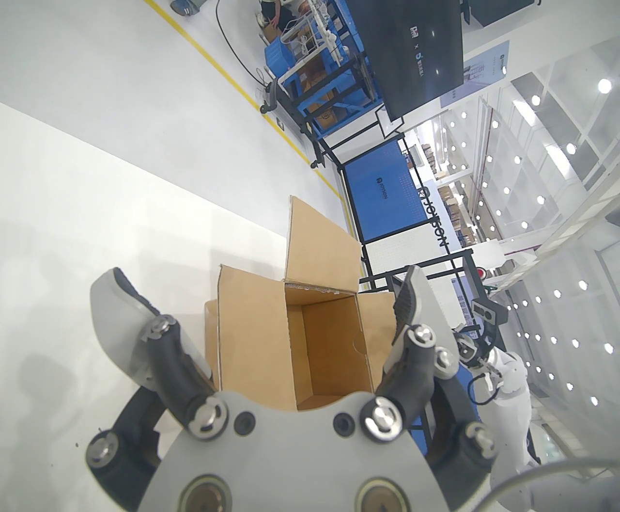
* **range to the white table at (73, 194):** 10.1 in
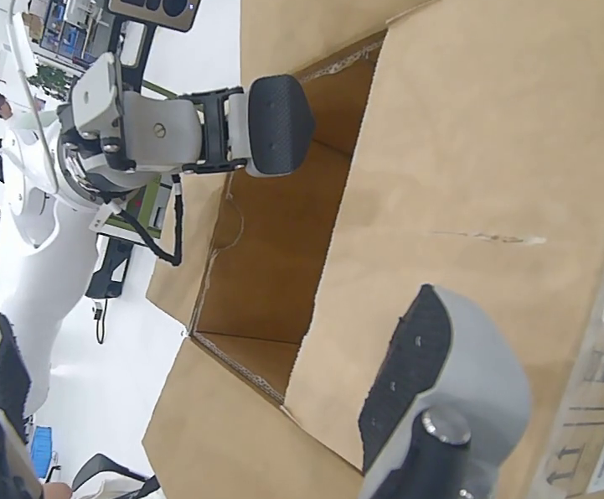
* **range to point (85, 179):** 10.0 in
